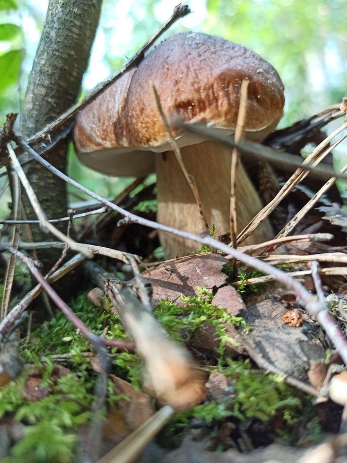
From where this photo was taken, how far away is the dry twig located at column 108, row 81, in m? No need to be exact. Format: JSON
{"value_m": 0.20}

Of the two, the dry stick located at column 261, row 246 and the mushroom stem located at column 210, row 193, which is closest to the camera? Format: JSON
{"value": "dry stick"}

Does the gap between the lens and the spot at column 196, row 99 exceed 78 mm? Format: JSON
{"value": true}

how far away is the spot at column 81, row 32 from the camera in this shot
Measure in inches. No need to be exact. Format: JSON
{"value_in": 9}

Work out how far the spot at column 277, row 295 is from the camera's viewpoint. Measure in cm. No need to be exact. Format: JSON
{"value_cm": 16}

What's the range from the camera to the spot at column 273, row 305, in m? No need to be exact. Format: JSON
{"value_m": 0.16}

